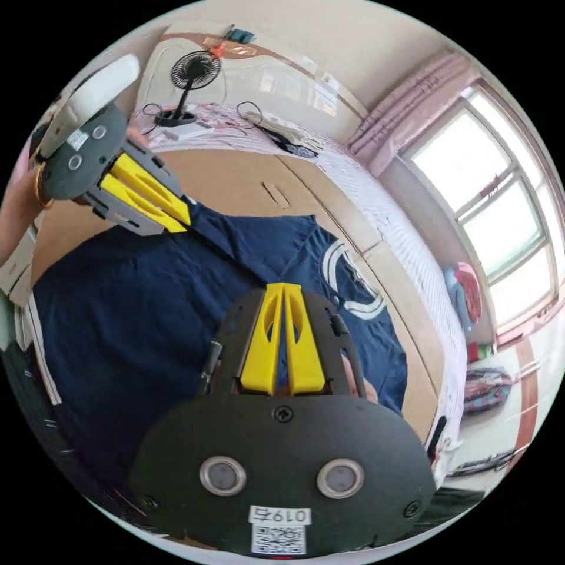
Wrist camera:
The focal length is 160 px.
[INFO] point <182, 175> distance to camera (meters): 0.448
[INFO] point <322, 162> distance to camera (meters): 1.251
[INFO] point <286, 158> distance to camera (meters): 0.875
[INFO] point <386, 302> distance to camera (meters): 0.670
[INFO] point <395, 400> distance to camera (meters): 0.439
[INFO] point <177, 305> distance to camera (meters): 0.289
